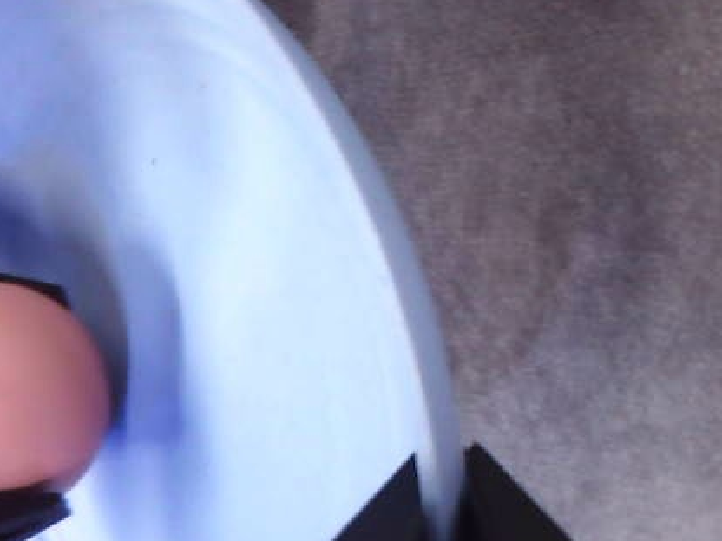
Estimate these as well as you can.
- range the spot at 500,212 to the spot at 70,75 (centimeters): 12.5
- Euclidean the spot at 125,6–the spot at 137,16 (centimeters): 0.3
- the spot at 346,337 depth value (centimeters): 13.7
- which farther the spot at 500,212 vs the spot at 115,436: spot at 500,212
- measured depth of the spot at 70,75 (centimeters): 18.2
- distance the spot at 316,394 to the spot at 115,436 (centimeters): 7.7
